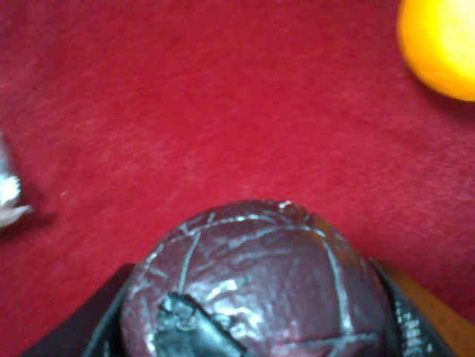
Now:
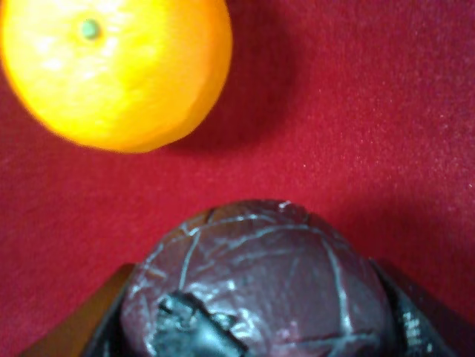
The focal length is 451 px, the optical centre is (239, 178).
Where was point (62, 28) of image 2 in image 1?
out of view
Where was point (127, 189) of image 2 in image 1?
[381, 117]
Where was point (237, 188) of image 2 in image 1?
[462, 152]
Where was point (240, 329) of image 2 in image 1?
moved
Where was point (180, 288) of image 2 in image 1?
moved
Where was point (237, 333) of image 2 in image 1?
moved
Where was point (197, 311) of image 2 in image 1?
moved
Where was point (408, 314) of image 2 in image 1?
on the gripper
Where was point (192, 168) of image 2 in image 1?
[437, 122]
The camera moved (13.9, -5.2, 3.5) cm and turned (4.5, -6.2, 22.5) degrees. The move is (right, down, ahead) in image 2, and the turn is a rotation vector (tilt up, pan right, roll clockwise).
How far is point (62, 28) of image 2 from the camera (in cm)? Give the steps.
Same point in image 1: out of view, so can't triangulate
Depth by eye ~ 13.0 cm
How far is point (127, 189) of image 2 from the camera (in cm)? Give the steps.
Same point in image 1: (381, 117)
Lens distortion: small
Without the rotation = (381, 117) rotated by (-4.5, 6.2, -22.5) degrees = (405, 90)
Shift in x = 405 - 127 = 278 px
Pixels from centre = 405 - 239 = 166 px
Depth = (focal length * move right - pixels from centre * move ahead) / shift = (451 * 13.9 - 166 * 3.5) / 278 = (6268.9 - 581) / 278 = 5687.9 / 278 = 20.5 cm
